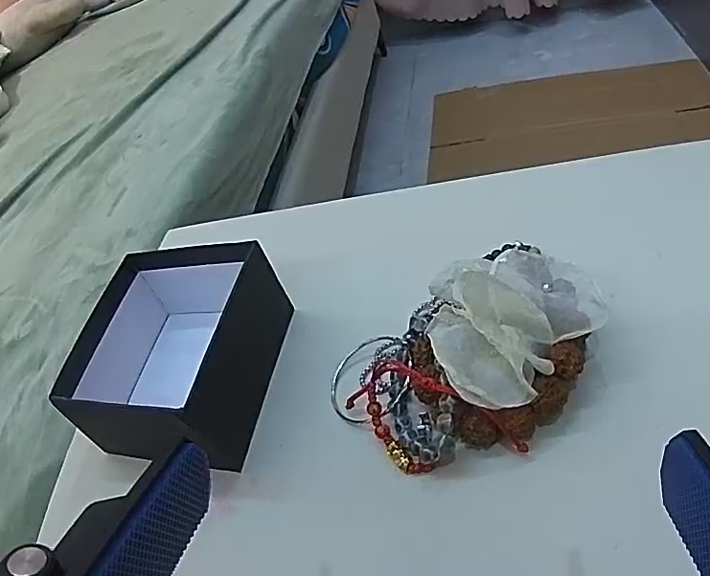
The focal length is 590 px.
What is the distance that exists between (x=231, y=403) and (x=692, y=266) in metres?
0.261

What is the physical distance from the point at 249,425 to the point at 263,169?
0.482m

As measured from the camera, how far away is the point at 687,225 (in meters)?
0.308

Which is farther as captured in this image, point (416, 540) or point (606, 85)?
point (606, 85)

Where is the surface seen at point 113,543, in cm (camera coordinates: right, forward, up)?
(-3.8, 7.9, -3.9)

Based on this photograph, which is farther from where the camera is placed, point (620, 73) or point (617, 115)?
point (620, 73)

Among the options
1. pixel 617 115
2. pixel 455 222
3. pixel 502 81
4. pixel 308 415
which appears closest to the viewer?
pixel 308 415

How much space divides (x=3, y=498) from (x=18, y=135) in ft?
2.786

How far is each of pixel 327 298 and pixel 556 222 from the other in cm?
15.1

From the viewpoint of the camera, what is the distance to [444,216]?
0.388 meters

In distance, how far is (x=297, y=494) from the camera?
0.281 metres

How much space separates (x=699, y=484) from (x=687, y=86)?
135.6 centimetres

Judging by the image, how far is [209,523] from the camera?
283 millimetres

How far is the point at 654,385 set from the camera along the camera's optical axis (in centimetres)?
25.2

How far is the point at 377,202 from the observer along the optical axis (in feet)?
1.385

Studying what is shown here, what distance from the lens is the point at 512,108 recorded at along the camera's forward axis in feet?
4.197

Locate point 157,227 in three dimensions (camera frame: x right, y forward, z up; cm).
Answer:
(-18.5, 52.7, 5.5)

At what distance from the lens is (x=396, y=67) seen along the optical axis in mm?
1619

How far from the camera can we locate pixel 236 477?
299 millimetres

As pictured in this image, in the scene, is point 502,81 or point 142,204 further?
point 502,81

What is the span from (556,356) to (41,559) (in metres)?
0.228

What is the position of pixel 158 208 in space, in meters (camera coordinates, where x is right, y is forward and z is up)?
(-0.192, 0.546, 0.076)

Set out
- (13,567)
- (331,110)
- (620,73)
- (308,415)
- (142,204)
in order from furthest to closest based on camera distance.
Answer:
(620,73)
(331,110)
(142,204)
(308,415)
(13,567)
